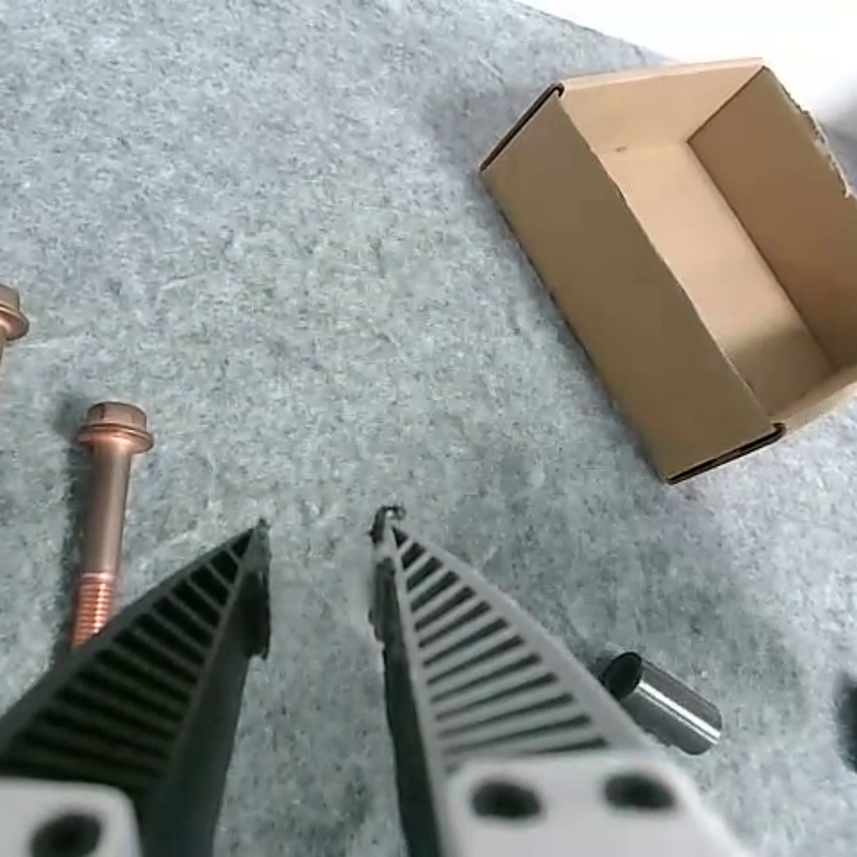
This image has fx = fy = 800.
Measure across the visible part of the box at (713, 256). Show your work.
True size: about 15.0 cm
Edge pixels: (604, 76), (811, 418)
Size in the image = sqrt((811 - 604)^2 + (418 - 76)^2) = 400 px
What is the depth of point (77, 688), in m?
0.09
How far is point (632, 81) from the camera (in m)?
0.33
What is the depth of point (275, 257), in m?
0.28
